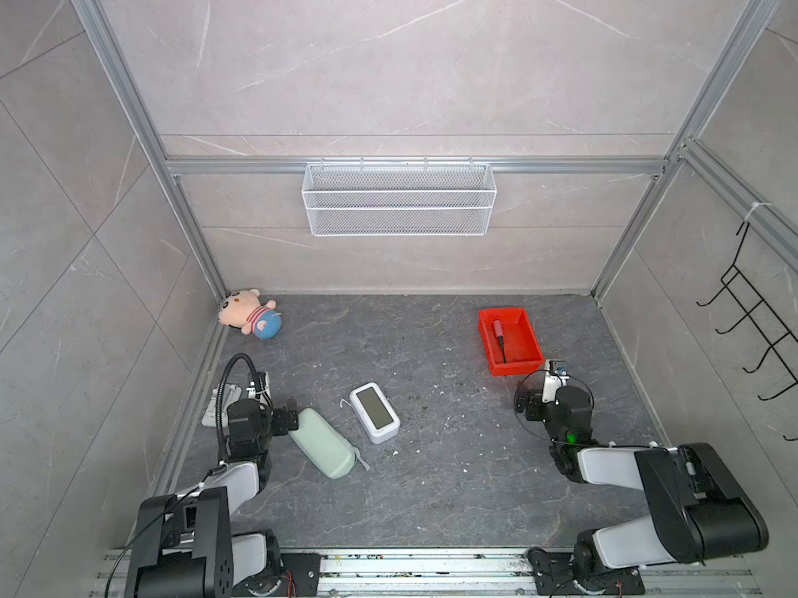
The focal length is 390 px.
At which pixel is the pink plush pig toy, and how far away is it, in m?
(245, 310), 1.090 m
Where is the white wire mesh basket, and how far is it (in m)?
(363, 203), 1.032 m
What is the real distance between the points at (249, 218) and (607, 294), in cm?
110.2
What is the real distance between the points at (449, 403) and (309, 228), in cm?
55.0
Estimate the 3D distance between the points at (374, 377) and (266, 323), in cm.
33.1
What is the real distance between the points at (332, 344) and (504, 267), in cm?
56.6
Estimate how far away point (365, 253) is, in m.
1.170
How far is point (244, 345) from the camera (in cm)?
111.4
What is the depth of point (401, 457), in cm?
90.4
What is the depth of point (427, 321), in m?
1.164
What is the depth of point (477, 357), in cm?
108.5
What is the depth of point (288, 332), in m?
1.137
